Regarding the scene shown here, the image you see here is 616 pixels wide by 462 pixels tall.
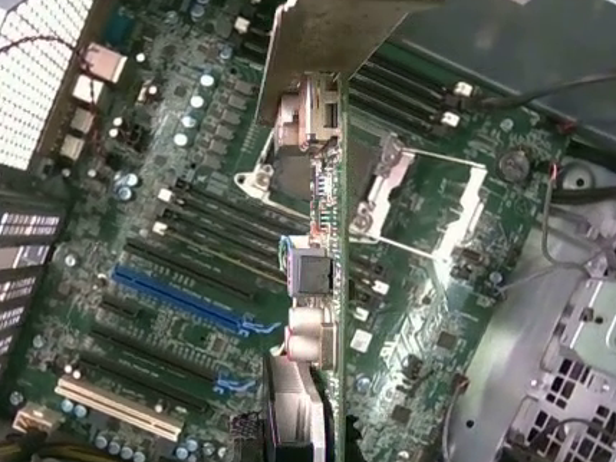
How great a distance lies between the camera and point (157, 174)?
1.198 feet

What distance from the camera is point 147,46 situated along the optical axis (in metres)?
0.365

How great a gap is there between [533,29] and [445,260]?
12.8cm

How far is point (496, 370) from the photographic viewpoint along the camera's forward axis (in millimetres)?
401

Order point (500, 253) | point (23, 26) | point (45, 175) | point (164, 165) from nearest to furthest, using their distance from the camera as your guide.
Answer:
point (23, 26) < point (45, 175) < point (164, 165) < point (500, 253)

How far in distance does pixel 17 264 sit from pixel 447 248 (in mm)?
247

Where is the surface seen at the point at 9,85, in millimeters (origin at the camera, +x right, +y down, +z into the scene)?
(-145, -71, 267)

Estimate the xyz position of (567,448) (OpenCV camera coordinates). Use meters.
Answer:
(0.163, 0.137, 0.356)

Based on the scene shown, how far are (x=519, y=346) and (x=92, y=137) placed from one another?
1.054 ft

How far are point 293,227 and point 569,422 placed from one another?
0.712 feet

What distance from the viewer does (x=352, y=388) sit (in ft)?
1.238

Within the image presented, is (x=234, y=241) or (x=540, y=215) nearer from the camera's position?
(x=234, y=241)

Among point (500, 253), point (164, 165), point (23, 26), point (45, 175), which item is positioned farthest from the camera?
point (500, 253)

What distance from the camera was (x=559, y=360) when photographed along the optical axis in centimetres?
40.3

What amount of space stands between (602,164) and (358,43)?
36.4 centimetres

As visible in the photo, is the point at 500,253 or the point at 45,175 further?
the point at 500,253

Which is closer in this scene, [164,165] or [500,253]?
[164,165]

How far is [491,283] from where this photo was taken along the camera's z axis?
0.386 meters

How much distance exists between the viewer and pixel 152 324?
364mm

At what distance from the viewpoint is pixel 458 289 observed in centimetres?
38.5

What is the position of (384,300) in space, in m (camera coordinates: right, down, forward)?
(0.049, 0.046, 0.375)

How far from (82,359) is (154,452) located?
79mm

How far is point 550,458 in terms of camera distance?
0.366 m
